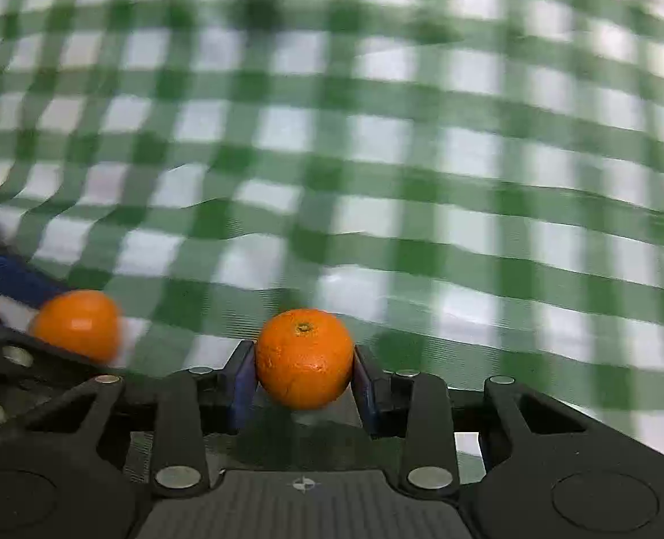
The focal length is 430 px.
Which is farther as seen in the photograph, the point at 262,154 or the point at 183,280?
the point at 262,154

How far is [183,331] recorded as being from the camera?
0.609 ft

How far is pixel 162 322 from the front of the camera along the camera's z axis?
18.7cm

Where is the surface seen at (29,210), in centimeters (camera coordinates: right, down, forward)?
(-20.3, -3.8, 23.4)

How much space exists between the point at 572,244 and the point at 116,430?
24.9 cm

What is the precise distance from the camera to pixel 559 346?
0.20m

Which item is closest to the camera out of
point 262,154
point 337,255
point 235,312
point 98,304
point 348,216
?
point 98,304

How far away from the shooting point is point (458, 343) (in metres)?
0.20

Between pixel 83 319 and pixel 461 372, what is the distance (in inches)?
6.32

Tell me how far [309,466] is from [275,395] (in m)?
0.04

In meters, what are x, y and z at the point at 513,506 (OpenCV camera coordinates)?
(0.026, 0.033, 0.050)

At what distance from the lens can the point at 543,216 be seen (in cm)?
24.0

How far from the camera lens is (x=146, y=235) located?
0.23 meters

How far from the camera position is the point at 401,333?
7.70 inches

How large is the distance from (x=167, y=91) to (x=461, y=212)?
0.724ft

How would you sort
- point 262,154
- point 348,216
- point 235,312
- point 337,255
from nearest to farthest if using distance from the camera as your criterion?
1. point 235,312
2. point 337,255
3. point 348,216
4. point 262,154

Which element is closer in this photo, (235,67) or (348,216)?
(348,216)

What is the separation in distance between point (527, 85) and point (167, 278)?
259 mm

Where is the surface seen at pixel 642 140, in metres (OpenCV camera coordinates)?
(0.229, -0.090, 0.241)

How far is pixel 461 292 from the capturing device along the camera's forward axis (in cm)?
21.8

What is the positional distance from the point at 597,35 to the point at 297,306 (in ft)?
0.96

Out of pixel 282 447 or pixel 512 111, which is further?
pixel 512 111

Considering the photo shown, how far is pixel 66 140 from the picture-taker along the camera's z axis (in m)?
0.27
